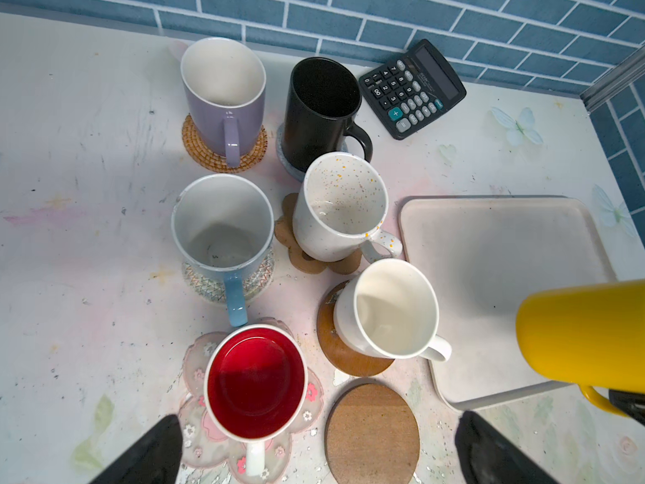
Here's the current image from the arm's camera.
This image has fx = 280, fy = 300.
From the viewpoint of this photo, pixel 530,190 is 20.5 inches away.
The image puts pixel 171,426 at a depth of 3.3 inches.
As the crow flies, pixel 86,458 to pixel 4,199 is 10.3 inches.
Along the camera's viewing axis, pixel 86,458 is 9.5 inches out.
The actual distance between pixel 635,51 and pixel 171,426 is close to 37.0 inches.
